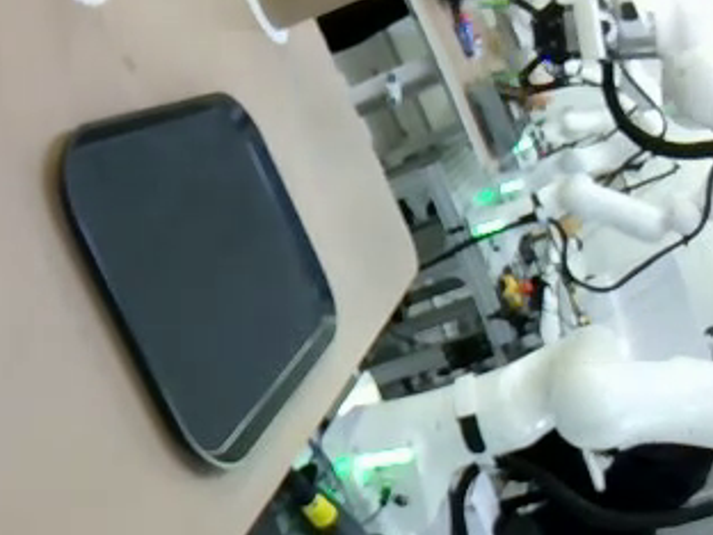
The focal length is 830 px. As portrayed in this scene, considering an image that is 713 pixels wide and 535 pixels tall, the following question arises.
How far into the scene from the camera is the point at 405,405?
3.701 feet

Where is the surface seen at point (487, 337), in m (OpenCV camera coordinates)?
(0.437, 0.228, 2.742)

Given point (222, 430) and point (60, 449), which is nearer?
point (60, 449)

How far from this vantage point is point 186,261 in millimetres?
632

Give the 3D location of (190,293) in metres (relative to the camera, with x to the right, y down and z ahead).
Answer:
(-0.125, 0.020, 0.621)

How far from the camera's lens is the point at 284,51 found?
1.017 m

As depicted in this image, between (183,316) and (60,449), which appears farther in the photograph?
(183,316)

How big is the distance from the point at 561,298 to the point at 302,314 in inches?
85.78

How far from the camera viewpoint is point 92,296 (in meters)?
0.515

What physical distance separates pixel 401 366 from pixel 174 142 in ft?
8.261

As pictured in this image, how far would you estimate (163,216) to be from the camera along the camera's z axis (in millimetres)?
622

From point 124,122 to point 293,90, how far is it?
0.426m

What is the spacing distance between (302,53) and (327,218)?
263 millimetres

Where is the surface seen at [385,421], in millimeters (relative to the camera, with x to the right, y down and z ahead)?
(40, 209, 1120)

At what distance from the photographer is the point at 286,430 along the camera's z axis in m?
0.683

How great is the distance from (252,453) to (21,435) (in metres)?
0.234

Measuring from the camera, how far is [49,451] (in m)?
0.431

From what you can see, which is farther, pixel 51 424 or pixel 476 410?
pixel 476 410

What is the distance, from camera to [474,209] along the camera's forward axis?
8.946 feet

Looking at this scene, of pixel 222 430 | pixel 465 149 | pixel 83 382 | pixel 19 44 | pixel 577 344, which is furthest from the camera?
pixel 465 149

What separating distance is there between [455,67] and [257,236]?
1.810 meters

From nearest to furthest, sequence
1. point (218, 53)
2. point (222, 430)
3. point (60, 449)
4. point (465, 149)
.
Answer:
point (60, 449) < point (222, 430) < point (218, 53) < point (465, 149)

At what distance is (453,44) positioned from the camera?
2.516 m
